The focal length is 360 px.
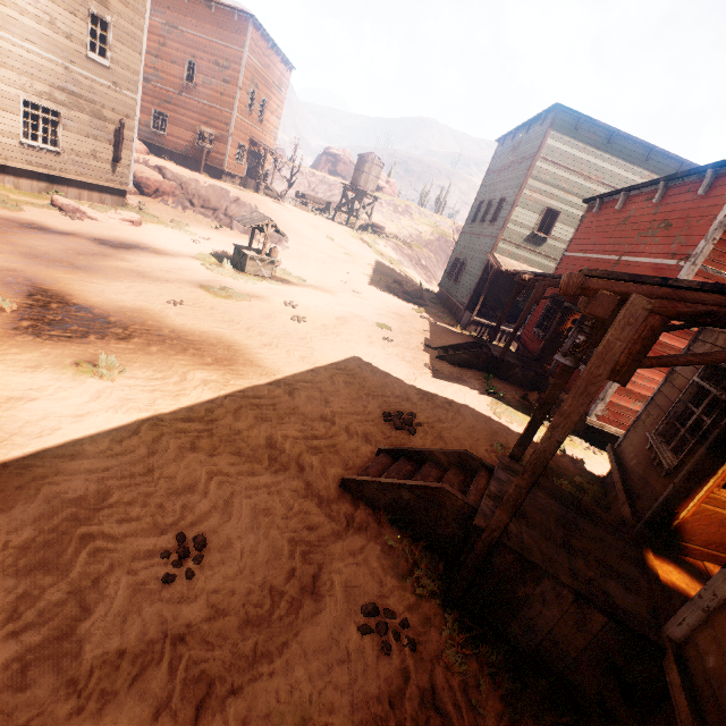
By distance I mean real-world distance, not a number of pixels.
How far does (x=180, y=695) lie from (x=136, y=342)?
5.99 m

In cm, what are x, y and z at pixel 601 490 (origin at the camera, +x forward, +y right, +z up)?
(724, 476, -255)

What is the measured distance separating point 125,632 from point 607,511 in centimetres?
716

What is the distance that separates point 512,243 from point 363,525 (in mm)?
18418

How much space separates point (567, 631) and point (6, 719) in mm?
4500

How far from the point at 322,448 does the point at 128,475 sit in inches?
105

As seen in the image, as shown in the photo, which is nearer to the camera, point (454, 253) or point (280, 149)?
point (454, 253)

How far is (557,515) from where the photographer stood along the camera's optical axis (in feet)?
15.1

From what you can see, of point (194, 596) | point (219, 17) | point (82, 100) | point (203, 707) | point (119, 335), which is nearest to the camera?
point (203, 707)

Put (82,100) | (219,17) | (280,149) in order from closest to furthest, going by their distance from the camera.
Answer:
1. (82,100)
2. (219,17)
3. (280,149)

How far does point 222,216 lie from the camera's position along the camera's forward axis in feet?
76.3

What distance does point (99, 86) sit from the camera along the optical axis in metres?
15.4

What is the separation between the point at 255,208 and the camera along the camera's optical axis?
24.2 metres

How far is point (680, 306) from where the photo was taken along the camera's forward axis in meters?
2.68

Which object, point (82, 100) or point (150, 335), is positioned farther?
point (82, 100)

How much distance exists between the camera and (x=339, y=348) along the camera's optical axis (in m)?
10.4

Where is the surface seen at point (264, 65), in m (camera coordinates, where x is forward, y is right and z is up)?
(29.09, -7.86, 23.87)

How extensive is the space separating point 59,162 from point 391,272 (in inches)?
788

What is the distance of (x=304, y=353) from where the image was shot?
920cm

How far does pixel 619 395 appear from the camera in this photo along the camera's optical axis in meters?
8.86

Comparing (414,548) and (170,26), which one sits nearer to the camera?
(414,548)

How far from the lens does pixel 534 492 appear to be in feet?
16.1

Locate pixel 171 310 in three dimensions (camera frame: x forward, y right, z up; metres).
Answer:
(8.81, -4.64, 1.28)
